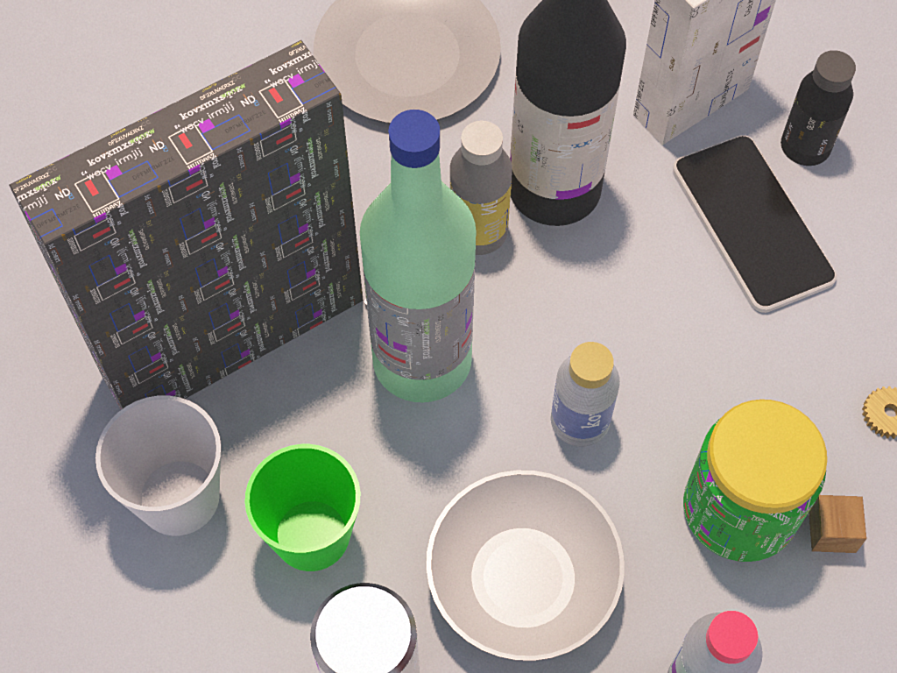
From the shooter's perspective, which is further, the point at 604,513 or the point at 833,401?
the point at 833,401

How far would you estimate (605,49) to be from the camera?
1010mm

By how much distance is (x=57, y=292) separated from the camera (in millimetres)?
1158

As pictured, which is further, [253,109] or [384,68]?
[384,68]

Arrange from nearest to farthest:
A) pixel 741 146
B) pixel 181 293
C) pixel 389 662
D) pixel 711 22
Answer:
pixel 389 662, pixel 181 293, pixel 711 22, pixel 741 146

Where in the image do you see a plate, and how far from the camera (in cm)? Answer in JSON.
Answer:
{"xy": [407, 54], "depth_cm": 125.7}

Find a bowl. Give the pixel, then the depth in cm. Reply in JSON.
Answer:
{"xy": [525, 565], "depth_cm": 105.4}

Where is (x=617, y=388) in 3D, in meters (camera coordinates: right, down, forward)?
(0.119, 0.037, 1.043)

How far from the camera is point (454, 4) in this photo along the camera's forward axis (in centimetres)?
127.2

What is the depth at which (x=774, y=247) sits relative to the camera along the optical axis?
45.95 inches

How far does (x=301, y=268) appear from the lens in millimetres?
1059

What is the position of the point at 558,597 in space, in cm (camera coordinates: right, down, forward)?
(7.7, 18.4, 104.3)

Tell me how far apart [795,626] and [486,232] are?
14.57 inches

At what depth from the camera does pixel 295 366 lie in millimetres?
1129

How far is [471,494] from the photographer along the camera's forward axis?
1.05 meters

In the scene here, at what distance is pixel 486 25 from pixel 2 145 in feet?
1.36

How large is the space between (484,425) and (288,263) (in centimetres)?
19.4

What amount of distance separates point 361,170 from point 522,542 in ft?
1.12

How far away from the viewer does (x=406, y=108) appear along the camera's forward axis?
1224mm
